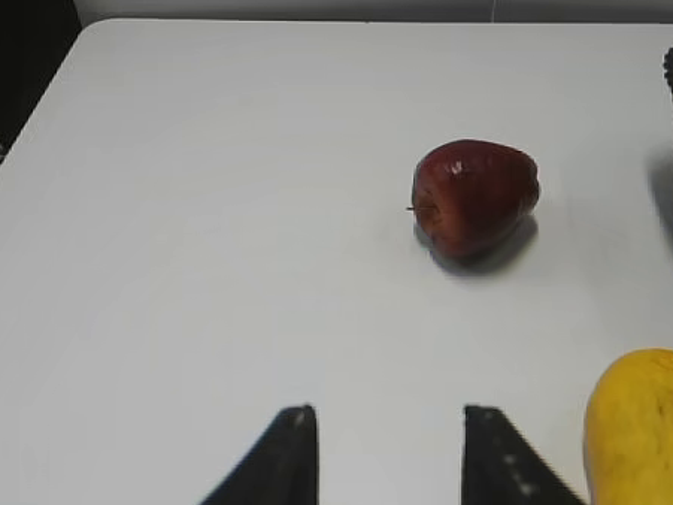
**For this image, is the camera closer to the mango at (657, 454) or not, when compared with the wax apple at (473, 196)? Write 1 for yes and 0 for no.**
1

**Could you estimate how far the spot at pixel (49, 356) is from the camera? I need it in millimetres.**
The depth is 422 mm.

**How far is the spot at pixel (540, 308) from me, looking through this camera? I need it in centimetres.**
41.4 cm, roughly.

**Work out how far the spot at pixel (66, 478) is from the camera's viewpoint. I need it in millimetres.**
Close to 370 mm.

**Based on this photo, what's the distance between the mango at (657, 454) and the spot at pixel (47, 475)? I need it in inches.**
approx 11.3 in

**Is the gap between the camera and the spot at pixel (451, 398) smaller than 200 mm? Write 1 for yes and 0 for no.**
0

